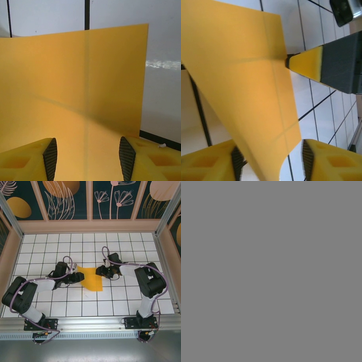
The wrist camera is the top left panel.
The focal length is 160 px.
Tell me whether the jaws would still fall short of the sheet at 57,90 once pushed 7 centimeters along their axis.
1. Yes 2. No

2

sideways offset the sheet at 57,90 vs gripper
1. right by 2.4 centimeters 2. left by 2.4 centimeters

2

